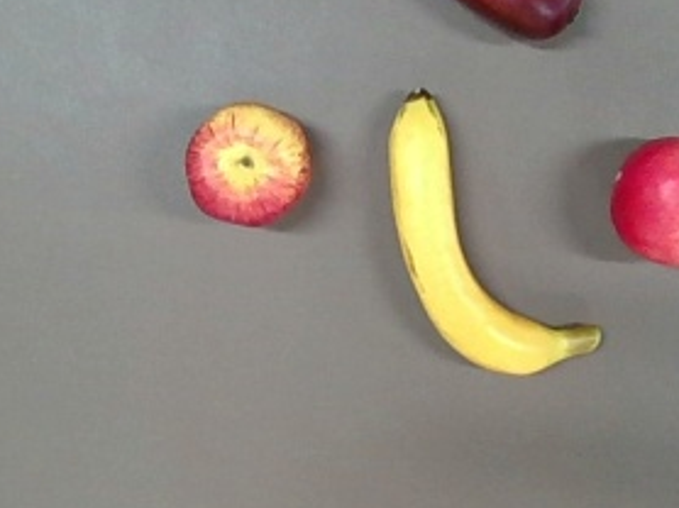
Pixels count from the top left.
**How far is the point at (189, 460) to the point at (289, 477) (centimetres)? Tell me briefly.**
Roughly 6.8 centimetres in a straight line.

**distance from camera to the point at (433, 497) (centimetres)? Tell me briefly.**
Estimated at 62.0 centimetres.

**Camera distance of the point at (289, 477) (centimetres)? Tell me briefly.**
About 62.5 centimetres.

